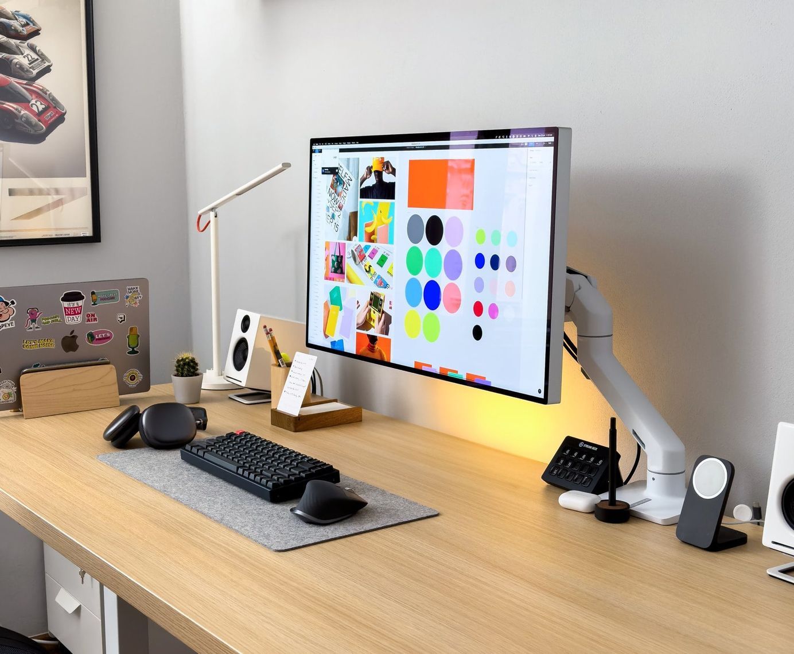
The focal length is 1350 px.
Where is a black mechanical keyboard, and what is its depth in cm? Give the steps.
Location: (257, 465)
Edges: (181, 449), (338, 482)
Span in pixels = √((338 - 181)² + (482 - 449)²) = 160 px
Actual span ≈ 27.5 cm
Distance from the camera = focal length × actual span / span in pixels = 1350 × 27.5 / 160 = 232.0 cm
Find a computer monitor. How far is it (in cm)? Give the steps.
Location: (442, 254)
Edges: (311, 173), (561, 327)
Span in pixels = √((561 - 311)² + (327 - 173)²) = 294 px
Actual span ≈ 51.2 cm
Distance from the camera = focal length × actual span / span in pixels = 1350 × 51.2 / 294 = 235.1 cm
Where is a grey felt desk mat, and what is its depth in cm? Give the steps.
Location: (255, 507)
Edges: (97, 457), (436, 514)
Span in pixels = √((436 - 97)² + (514 - 457)²) = 344 px
Actual span ≈ 55.7 cm
Distance from the camera = focal length × actual span / span in pixels = 1350 × 55.7 / 344 = 218.6 cm
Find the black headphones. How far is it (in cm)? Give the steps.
Location: (157, 425)
Edges: (105, 430), (206, 420)
Span in pixels = √((206 - 105)² + (430 - 420)²) = 101 px
Actual span ≈ 19.0 cm
Distance from the camera = focal length × actual span / span in pixels = 1350 × 19.0 / 101 = 254.0 cm
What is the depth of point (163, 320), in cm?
356.5
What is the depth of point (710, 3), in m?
2.14
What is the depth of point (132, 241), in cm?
347.8
